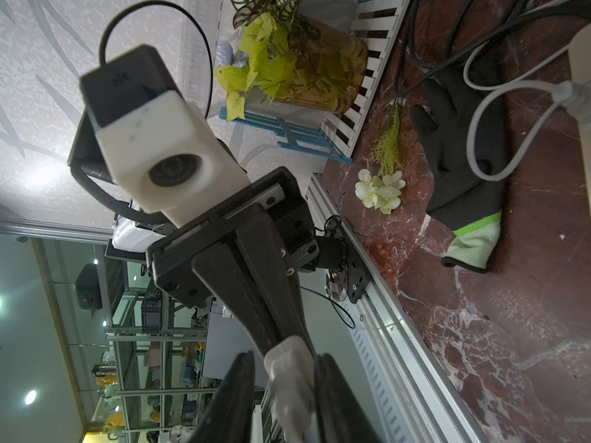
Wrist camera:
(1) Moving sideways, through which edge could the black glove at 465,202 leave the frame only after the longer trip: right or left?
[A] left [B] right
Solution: A
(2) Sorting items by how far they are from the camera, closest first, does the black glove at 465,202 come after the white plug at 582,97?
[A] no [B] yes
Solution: B
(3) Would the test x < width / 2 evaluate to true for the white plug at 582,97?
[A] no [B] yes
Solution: A
